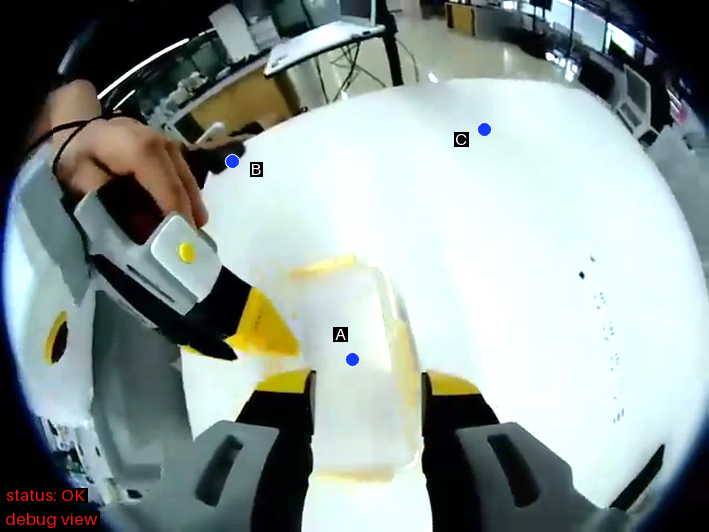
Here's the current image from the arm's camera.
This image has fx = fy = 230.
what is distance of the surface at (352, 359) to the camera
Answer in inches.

8.9 in from the camera.

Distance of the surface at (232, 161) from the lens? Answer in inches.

The depth is 16.4 in.

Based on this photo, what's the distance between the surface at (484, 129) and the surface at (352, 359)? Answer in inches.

I get 15.6 in.

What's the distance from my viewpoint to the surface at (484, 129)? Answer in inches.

12.0 in, roughly.

